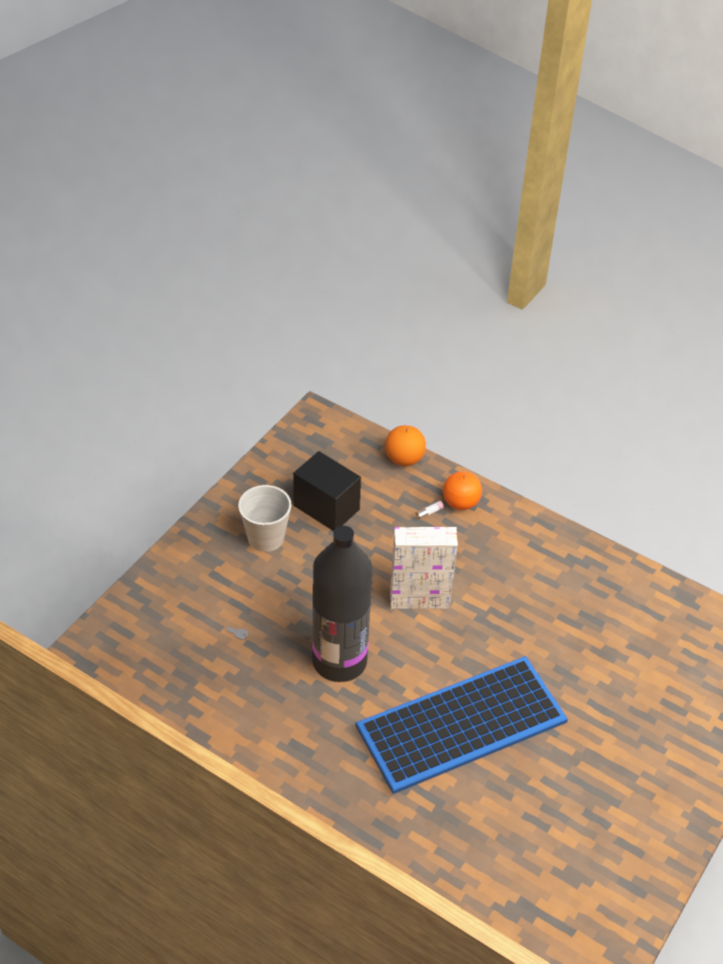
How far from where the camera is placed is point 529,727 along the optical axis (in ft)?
7.103

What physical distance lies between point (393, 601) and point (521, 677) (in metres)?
0.244

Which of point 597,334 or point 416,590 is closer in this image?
point 416,590

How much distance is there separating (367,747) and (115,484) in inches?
54.88

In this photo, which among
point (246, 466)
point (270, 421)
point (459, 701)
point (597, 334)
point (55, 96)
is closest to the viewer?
point (459, 701)

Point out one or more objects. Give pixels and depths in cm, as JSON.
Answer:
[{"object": "bottle", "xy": [341, 608], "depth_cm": 208.8}, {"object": "keyboard", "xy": [459, 724], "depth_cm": 216.5}]

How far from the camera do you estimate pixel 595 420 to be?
353.6 centimetres

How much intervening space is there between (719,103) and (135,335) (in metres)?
1.859

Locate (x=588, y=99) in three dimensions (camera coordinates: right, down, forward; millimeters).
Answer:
(723, -1217, 4502)

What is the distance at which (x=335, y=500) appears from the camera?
2374mm

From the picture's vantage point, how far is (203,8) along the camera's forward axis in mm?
4815

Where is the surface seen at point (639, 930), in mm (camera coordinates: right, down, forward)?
(386, 623, 1966)

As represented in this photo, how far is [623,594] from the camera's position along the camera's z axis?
236.4 cm

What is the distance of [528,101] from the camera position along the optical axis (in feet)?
14.743

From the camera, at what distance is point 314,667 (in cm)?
224.3

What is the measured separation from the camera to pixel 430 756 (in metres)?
2.128

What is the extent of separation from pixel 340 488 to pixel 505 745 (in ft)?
1.717

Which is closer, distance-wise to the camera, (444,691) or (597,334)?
(444,691)
